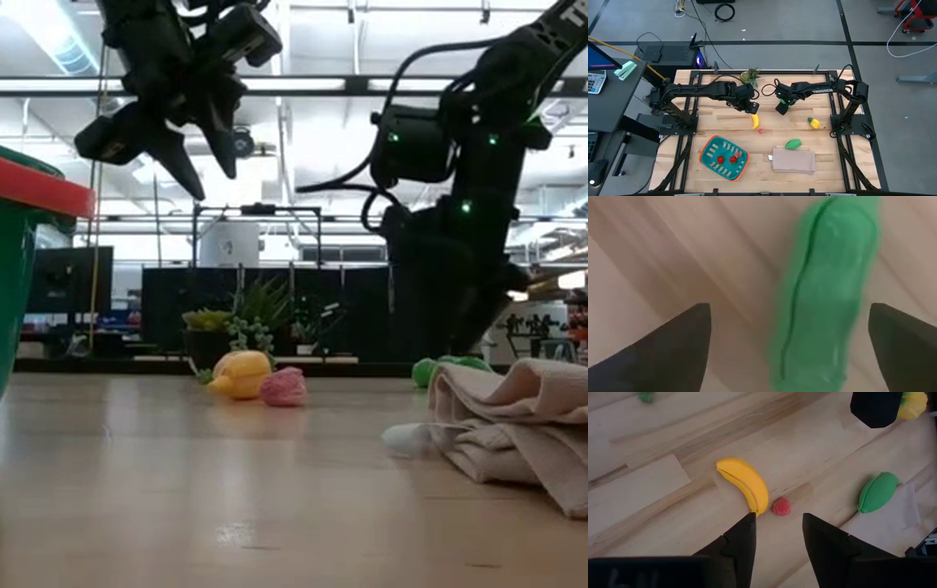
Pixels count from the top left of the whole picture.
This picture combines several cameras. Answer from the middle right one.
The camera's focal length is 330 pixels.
Operator: Could you tell me how far to the left or right the green pod at x=825, y=298 is from the fingers (mm)?
Robot: right 11
Operator: Give me the depth of the green pod at x=825, y=298. (in mm)
Robot: 113
